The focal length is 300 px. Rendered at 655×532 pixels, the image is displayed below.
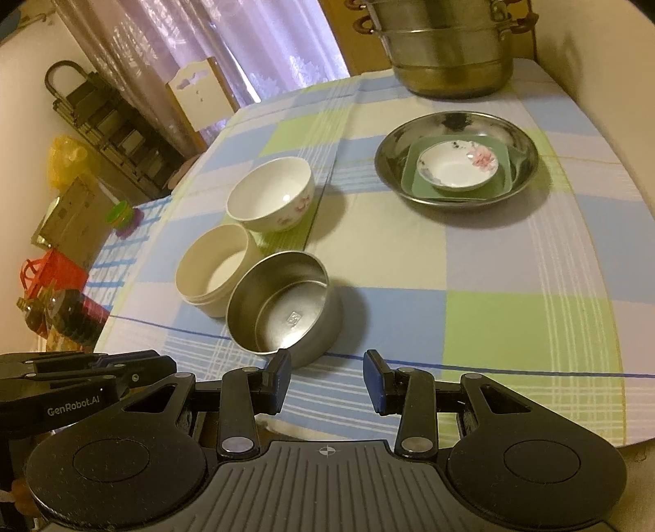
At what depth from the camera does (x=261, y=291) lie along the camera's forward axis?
0.342 m

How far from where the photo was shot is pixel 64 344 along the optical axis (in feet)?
2.487

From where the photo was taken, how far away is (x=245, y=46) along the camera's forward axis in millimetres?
1325

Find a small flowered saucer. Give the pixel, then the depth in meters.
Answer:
(456, 165), 0.358 meters

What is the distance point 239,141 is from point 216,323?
495mm

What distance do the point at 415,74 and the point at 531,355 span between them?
50.5 centimetres

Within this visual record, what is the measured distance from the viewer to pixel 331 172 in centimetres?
45.2

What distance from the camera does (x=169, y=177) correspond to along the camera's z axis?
2179mm

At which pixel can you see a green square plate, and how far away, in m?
(413,180), 0.373 m

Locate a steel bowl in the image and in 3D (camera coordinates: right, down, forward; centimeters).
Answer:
[284,300], at (-4.4, 1.8, 34.2)

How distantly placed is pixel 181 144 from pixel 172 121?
0.236 metres

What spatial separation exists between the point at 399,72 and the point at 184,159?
2265 millimetres

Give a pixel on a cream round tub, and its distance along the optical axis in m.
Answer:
(213, 272), 0.420 m

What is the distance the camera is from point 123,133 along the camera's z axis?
1.797m

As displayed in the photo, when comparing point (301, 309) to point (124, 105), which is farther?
point (124, 105)

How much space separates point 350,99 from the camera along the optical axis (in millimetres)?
593

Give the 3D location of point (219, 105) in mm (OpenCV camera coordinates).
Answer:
(-566, -968, 1386)

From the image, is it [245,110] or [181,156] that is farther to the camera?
[181,156]

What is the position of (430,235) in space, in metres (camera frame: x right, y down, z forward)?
(0.117, -0.054, 0.321)

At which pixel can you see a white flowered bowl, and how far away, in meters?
(270,198), 0.426 meters

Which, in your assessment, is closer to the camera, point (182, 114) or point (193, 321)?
point (193, 321)

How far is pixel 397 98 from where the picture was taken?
52.8cm

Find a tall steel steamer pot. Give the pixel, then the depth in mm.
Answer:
(450,45), 361 mm
